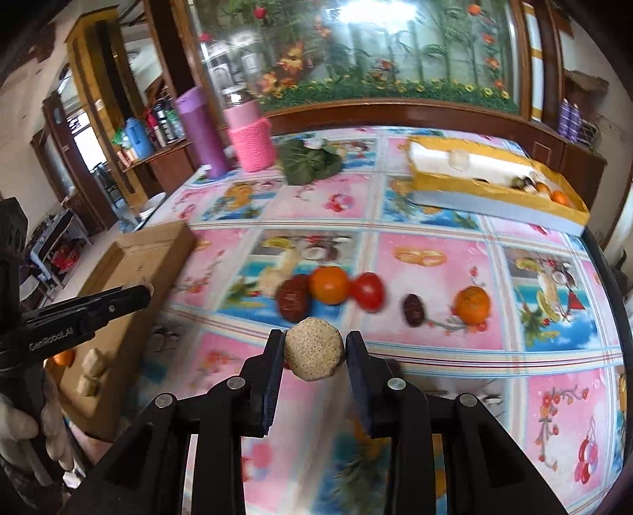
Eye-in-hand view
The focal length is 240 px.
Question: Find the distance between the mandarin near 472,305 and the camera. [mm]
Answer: 154 mm

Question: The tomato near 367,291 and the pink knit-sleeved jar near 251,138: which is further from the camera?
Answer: The pink knit-sleeved jar

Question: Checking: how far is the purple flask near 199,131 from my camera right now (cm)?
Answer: 41.0 cm

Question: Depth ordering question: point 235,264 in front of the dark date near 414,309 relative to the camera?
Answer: Nope

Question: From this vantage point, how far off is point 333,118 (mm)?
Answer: 1055 mm

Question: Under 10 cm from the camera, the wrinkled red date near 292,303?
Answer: Nope

